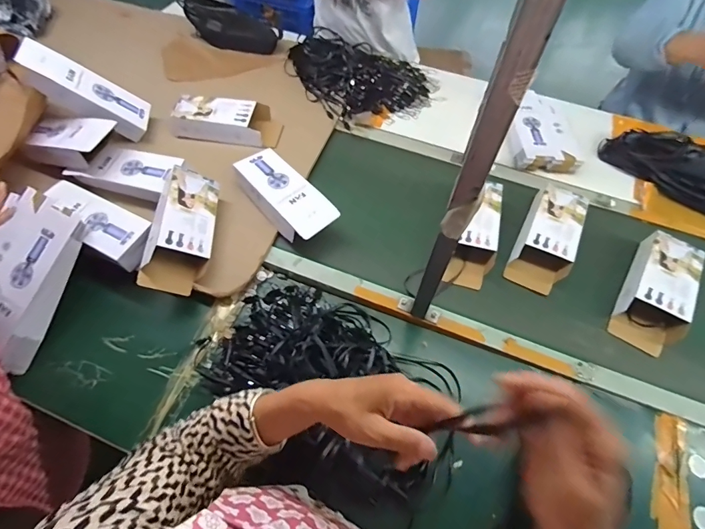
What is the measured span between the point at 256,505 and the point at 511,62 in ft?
1.442

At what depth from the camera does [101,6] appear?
1.253 m

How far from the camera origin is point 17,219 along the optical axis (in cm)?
70.3

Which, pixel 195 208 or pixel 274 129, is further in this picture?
pixel 274 129

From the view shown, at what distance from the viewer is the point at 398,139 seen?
1.029 m

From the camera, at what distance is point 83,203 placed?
797mm

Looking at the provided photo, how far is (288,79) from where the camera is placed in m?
1.140

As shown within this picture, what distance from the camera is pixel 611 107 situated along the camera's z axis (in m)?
1.324

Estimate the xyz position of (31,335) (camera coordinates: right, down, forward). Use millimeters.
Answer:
(-571, 127, 697)

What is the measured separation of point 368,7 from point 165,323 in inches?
39.14

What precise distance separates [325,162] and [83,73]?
0.571 meters

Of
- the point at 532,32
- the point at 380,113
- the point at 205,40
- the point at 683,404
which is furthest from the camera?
the point at 205,40

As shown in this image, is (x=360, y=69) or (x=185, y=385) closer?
(x=185, y=385)

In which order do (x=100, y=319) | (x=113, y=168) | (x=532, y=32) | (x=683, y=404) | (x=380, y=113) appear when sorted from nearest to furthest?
(x=532, y=32)
(x=683, y=404)
(x=100, y=319)
(x=113, y=168)
(x=380, y=113)

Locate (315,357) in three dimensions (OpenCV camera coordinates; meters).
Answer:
(-0.064, 0.160, 0.677)

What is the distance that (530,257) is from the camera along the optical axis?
2.675 ft

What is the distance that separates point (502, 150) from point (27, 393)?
1131 mm

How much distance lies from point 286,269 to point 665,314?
2.411 feet

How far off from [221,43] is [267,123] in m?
0.434

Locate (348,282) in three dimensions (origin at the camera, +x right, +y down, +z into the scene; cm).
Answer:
(-0.9, 3.6, 79.2)

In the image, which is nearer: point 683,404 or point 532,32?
point 532,32

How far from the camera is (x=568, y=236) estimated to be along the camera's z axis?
79.7cm

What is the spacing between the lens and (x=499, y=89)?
1.148ft
